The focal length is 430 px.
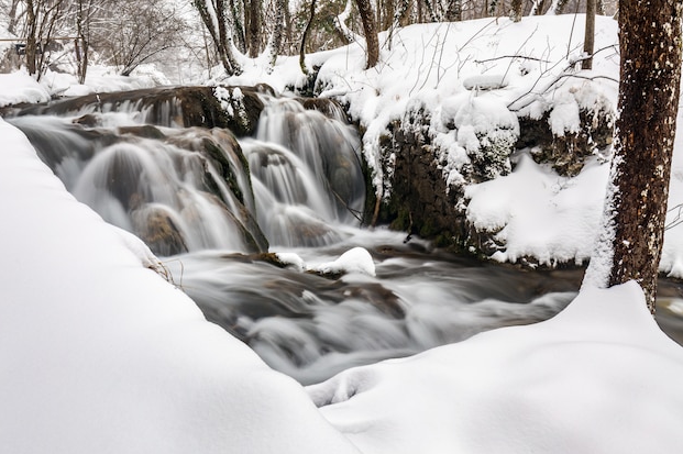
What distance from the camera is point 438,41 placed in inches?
300

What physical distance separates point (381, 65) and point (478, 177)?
13.6 feet

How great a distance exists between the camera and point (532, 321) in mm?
3588

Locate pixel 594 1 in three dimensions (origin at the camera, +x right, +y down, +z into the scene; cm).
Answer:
(294, -262, 505)

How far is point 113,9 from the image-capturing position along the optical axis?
1483cm

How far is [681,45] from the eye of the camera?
200 centimetres

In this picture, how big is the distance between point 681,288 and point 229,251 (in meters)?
4.26

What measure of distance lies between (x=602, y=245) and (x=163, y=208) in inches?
150

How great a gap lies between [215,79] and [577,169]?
9597 millimetres

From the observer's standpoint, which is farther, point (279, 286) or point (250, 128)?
point (250, 128)

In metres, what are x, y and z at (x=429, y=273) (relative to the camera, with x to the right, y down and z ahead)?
(0.93, 0.49, 4.60)

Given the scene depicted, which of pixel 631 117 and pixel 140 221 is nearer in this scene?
pixel 631 117

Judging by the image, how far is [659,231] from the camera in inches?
87.0

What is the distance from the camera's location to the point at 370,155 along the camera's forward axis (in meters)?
6.38

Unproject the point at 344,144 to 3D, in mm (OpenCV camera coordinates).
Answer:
(51, -1288, 6789)

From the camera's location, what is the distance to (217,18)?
10.8 m

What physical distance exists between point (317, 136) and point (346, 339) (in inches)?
164

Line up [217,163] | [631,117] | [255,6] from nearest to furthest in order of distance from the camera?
[631,117] < [217,163] < [255,6]

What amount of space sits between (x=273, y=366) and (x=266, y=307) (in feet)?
2.08

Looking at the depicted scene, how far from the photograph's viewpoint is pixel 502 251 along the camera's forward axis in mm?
4580

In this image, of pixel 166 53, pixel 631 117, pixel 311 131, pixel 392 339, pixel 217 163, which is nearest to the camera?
pixel 631 117

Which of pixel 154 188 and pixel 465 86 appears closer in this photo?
pixel 154 188

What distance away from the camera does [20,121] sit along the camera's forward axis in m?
5.61
